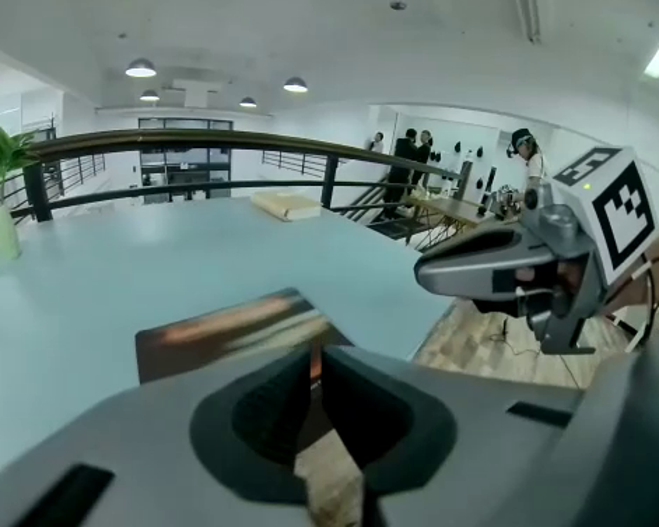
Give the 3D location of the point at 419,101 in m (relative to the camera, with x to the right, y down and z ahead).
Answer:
(1.635, -2.791, 2.966)

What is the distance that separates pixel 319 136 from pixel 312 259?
565.8 cm

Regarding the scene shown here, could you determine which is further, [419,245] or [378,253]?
[419,245]

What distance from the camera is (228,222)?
0.521 meters

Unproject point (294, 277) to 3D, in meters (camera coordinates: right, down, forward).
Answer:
(-0.061, 0.025, 0.366)

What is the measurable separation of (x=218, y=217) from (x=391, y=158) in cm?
135.7

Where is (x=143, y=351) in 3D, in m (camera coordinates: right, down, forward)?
(-0.200, 0.103, 0.177)

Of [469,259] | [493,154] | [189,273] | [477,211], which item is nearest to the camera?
[469,259]

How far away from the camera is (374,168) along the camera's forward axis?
12.181ft

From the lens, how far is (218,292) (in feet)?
0.956

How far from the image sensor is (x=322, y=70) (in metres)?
3.750

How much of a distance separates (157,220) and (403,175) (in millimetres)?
4030

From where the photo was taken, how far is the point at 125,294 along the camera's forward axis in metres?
0.234

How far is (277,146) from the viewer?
863 mm

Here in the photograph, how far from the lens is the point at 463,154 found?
4.161 meters

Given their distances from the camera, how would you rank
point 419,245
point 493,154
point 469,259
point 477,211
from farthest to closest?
1. point 493,154
2. point 419,245
3. point 477,211
4. point 469,259

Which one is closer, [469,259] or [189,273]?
[469,259]

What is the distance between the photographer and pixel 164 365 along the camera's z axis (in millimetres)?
174

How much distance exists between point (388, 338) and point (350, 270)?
6.80 inches

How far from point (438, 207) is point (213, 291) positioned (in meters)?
1.591

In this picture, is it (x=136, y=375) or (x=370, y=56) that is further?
(x=370, y=56)

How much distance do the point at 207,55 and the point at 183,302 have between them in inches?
231.43

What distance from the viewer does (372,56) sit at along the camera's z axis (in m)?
2.930
